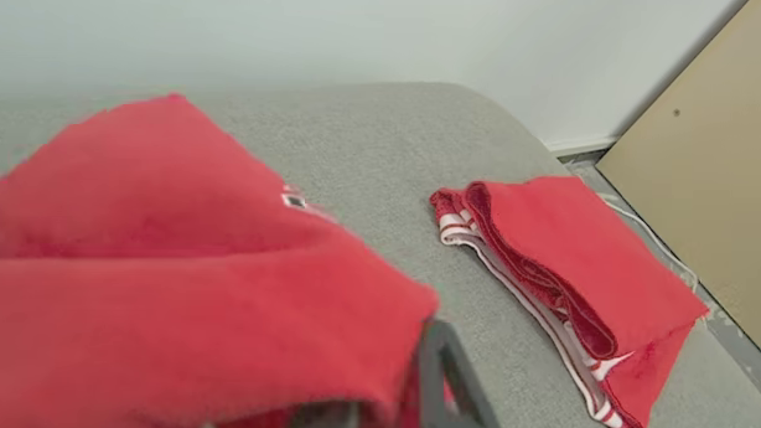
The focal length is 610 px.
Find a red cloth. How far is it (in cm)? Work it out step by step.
Location: (607, 300)
Edges: (495, 182), (666, 382)
Span in the image = sqrt((666 - 495)**2 + (382 - 182)**2) = 263 px
Actual span ~ 17.2 cm
Distance from the camera = focal length * actual span / span in the image = 610 * 17.2 / 263 = 39.9 cm
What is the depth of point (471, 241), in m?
0.39
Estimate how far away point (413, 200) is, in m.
0.41
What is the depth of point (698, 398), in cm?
42.6
